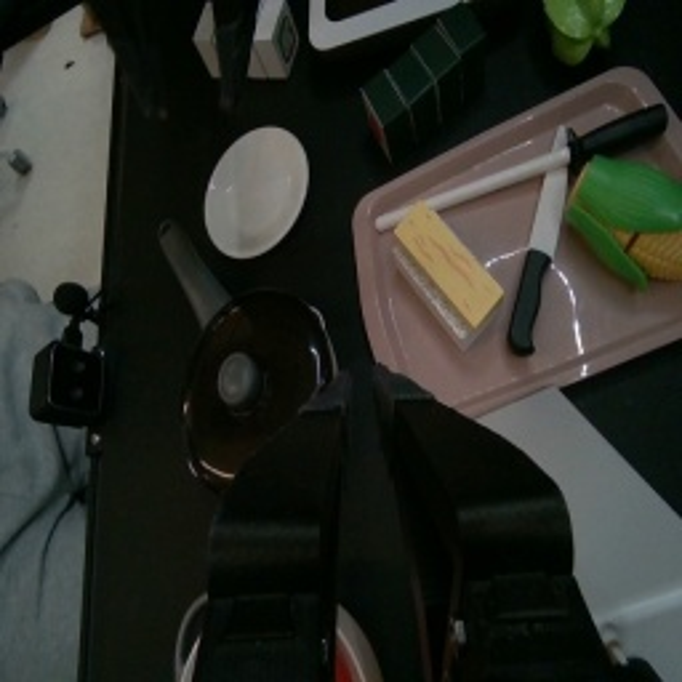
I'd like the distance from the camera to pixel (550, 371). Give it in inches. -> Approximately 10.9 in.
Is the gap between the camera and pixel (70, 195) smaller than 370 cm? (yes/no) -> Yes.
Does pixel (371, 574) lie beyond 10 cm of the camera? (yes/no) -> Yes.
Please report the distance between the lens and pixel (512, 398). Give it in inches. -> Approximately 10.9 in.
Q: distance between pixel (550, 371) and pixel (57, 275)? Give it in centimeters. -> Approximately 237.1 cm.
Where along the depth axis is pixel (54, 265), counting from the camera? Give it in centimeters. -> Approximately 209.0 cm.
